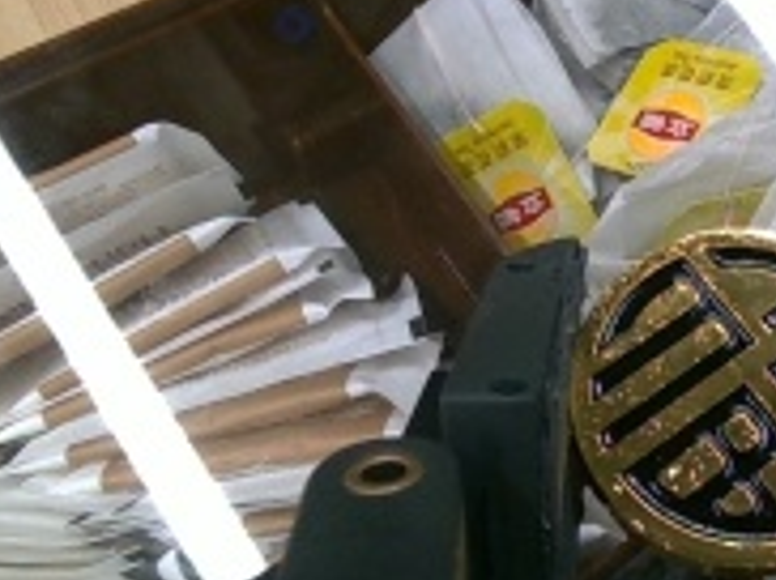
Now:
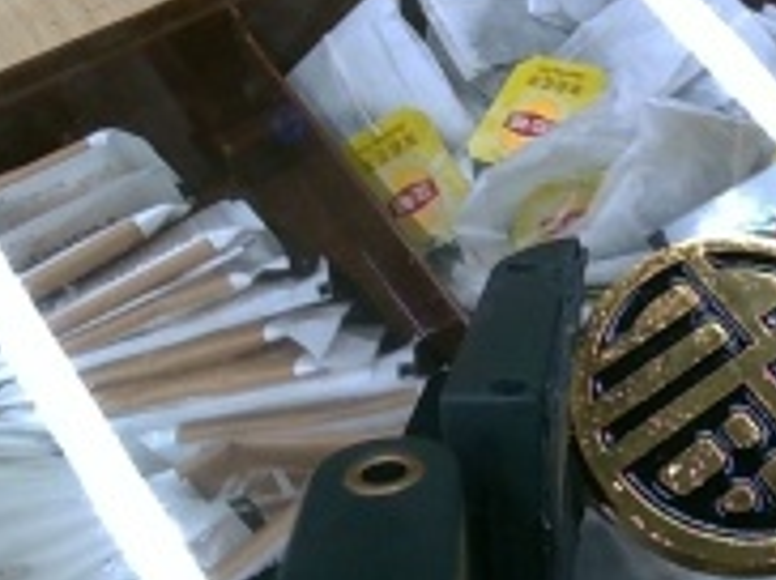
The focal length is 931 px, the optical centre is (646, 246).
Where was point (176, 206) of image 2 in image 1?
[240, 219]
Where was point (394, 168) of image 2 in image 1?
[498, 174]
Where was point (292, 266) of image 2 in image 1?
[376, 295]
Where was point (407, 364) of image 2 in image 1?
hidden
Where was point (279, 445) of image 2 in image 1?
hidden
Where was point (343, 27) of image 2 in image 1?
out of view
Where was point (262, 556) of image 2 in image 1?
out of view
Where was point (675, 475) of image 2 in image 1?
on the gripper
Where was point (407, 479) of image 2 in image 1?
on the gripper
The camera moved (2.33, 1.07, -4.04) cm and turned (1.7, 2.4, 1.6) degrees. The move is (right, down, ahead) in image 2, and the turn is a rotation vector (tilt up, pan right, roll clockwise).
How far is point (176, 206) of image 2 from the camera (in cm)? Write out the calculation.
Match in image 1: (240, 219)
Lens distortion: small
Corrected for the turn = (240, 219) rotated by (-1.7, -2.4, -1.6) degrees = (193, 258)
Parallax in y = 258 - 206 = 52 px
Pixels from centre = 258 - 246 = 12 px
Depth = (focal length * move down - pixels from centre * move ahead) / parallax = (931 * 1.07 - 12 * (-4.04)) / 52 = (996.17 - (-48.48)) / 52 = 1044.65 / 52 = 20.1 cm
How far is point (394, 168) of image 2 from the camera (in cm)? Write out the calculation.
Match in image 1: (498, 174)
Lens distortion: small
Corrected for the turn = (498, 174) rotated by (-1.7, -2.4, -1.6) degrees = (456, 206)
Parallax in x = 456 - 394 = 62 px
Pixels from centre = 456 - 646 = -190 px
Depth = (focal length * move right - pixels from centre * move ahead) / parallax = (931 * 2.33 - (-190) * (-4.04)) / 62 = (2169.23 - 767.6) / 62 = 1401.63 / 62 = 22.6 cm
